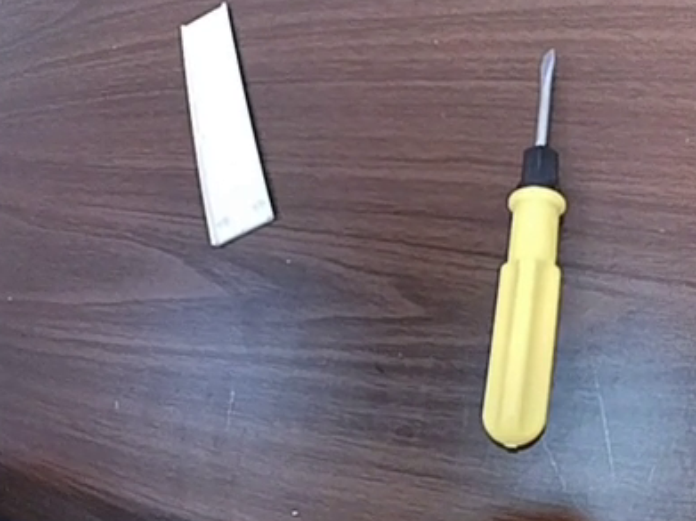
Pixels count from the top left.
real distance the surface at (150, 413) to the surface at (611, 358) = 17 cm
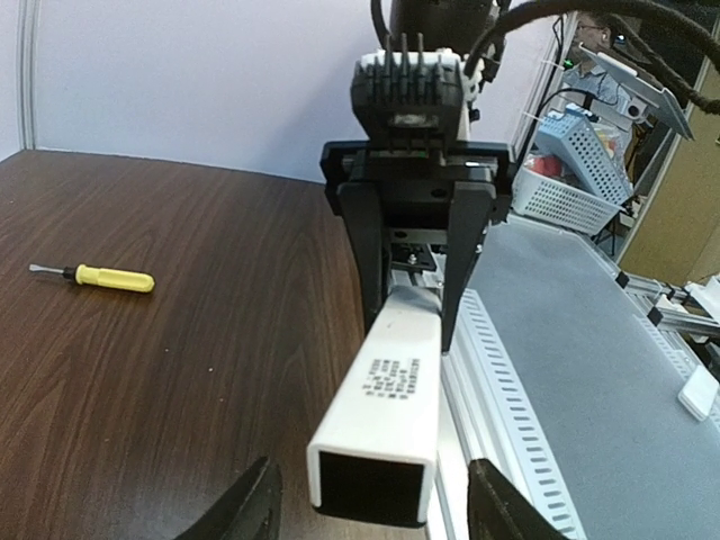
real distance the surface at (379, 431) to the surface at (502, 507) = 3 cm
